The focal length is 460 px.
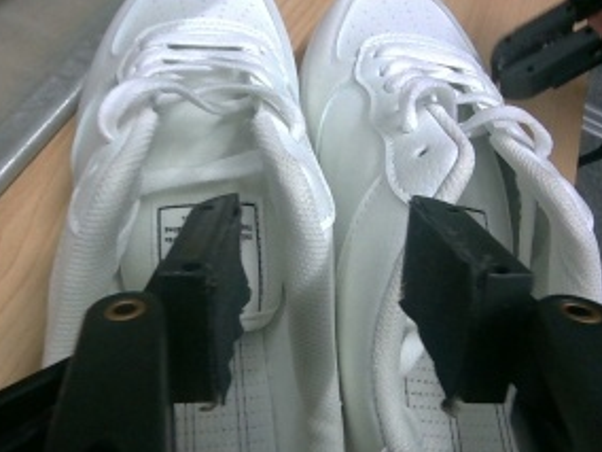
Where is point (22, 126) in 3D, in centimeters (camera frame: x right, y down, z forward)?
(-13.8, -4.9, 22.0)

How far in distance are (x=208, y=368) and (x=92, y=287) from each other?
0.173ft

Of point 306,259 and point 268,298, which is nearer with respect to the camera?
point 306,259

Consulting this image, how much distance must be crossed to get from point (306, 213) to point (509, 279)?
0.184ft

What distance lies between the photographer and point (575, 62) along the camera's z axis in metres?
0.217

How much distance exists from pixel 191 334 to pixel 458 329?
44 mm

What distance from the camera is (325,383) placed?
12.3 cm

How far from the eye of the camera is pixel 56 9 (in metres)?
0.260

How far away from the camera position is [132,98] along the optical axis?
0.412 feet

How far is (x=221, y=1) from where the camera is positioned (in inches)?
8.12

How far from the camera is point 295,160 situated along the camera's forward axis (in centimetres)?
12.2

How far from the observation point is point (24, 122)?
0.727 feet

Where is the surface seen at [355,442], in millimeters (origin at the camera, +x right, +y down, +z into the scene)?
(15, 61, 131)

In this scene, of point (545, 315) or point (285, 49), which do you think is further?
point (285, 49)

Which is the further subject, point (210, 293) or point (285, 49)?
point (285, 49)

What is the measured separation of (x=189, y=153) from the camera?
15.7cm

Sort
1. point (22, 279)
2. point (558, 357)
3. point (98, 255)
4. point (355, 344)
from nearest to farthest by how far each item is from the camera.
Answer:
1. point (558, 357)
2. point (98, 255)
3. point (355, 344)
4. point (22, 279)

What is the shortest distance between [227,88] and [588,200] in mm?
1101

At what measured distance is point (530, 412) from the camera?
2.75 inches

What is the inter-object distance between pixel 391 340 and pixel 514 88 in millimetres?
162

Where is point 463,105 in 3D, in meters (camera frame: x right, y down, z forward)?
(0.065, -0.048, 0.186)

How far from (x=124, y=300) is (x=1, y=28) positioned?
0.839 feet

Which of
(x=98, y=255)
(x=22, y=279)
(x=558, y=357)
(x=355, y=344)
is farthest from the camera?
(x=22, y=279)
